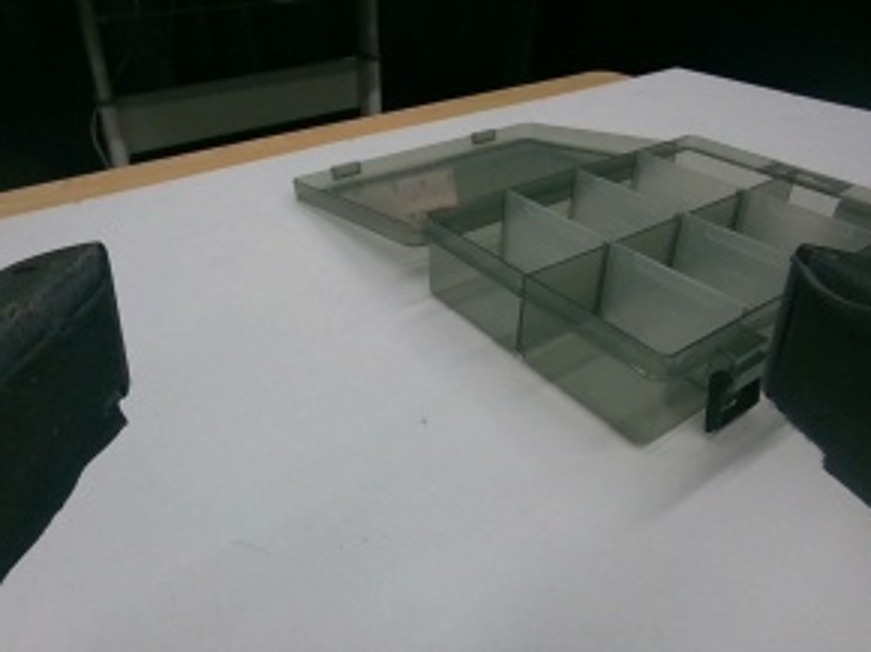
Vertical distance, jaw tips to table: 112 mm
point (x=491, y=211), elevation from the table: 36 mm
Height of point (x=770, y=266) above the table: 36 mm
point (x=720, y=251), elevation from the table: 35 mm
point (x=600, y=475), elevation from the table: 0 mm
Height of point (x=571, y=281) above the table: 32 mm
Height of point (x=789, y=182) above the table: 42 mm
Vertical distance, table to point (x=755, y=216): 34 mm
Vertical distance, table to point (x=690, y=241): 34 mm
